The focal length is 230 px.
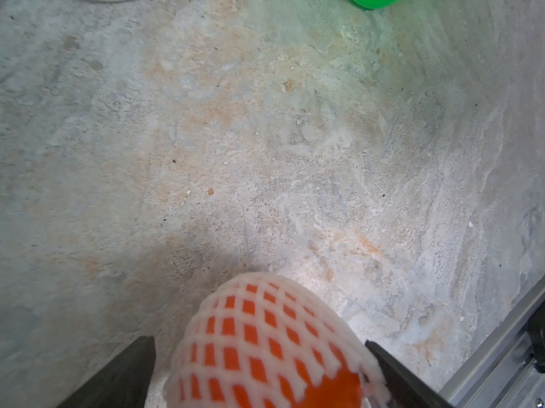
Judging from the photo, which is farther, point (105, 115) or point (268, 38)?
point (268, 38)

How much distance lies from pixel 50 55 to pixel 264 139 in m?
0.109

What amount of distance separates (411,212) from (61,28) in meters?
0.246

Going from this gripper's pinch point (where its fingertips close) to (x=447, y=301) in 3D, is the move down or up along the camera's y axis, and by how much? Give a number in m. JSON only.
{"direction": "down", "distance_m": 0.025}

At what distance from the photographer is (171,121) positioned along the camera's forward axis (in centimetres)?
12.3

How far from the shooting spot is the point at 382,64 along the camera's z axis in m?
0.193

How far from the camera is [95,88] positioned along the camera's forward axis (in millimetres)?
110

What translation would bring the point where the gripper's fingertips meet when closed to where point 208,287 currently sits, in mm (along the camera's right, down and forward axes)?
(-31, -11, 30)

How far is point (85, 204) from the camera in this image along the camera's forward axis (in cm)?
10.4

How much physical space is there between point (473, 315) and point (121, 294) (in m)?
0.285

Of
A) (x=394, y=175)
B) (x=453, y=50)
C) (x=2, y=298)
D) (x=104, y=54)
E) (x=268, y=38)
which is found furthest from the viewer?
(x=453, y=50)

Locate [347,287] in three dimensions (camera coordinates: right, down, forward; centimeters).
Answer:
(5.3, 5.6, 16.1)

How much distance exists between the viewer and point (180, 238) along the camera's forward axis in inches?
4.70

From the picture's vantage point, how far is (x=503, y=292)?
9.29 inches

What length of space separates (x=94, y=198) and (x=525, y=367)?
0.397m

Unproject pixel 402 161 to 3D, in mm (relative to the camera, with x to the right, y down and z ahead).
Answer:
(105, -32, 194)

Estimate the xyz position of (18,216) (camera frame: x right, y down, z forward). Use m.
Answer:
(-0.110, 0.005, 0.093)

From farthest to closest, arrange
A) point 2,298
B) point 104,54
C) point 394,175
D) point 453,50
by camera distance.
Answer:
point 453,50
point 394,175
point 104,54
point 2,298

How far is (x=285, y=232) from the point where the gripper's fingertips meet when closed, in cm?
6.6

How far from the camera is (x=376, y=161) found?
0.598 ft

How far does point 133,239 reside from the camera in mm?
110

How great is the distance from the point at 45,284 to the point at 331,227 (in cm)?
15.6

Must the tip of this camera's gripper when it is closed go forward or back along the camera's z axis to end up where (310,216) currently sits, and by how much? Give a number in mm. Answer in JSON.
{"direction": "forward", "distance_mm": 61}

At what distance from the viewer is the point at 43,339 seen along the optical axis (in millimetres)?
92

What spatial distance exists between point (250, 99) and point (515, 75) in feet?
1.072

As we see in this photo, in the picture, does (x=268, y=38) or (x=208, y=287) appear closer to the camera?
(x=208, y=287)

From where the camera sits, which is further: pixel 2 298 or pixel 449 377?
pixel 449 377
